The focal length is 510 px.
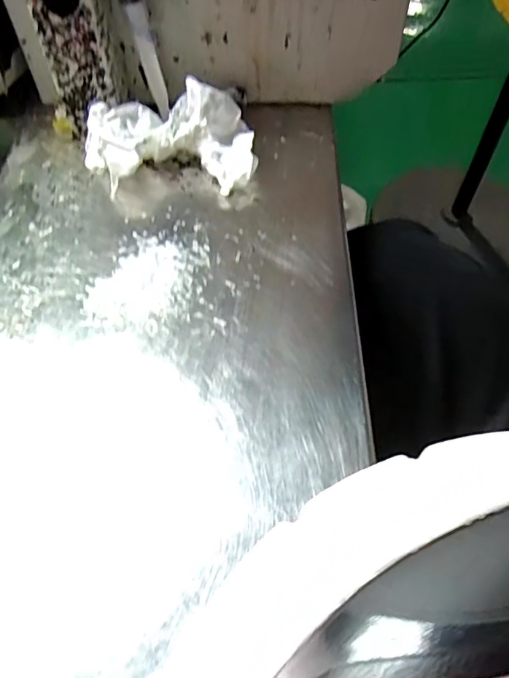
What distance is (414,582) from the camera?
110 mm

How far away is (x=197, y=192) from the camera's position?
1.148ft

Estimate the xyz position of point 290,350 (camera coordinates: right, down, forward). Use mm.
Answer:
(20, 6, 278)

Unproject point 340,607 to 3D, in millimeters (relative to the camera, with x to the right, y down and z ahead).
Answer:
(19, 60, 114)

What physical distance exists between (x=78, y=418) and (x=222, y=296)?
104mm

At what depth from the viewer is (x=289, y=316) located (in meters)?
0.291

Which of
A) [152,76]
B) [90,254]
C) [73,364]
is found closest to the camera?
[73,364]

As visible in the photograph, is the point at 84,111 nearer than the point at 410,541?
No

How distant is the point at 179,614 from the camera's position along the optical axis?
0.213 metres

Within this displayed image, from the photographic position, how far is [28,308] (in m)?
0.298

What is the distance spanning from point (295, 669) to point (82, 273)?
0.829 ft

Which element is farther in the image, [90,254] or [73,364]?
[90,254]

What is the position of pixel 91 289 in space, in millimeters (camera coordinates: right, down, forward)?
(-96, -29, 303)

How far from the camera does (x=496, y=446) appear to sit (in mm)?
129

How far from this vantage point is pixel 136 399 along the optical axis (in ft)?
0.893

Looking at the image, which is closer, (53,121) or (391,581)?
(391,581)

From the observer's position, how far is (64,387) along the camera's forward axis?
0.276m

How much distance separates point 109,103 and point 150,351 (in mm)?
189

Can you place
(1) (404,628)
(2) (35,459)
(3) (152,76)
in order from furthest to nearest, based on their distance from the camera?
(3) (152,76), (2) (35,459), (1) (404,628)

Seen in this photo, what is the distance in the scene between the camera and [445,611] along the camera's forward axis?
0.342 ft

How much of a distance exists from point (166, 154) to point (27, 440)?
21.1 cm

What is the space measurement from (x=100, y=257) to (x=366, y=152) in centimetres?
195.0

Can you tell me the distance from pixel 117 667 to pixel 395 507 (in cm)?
14.7
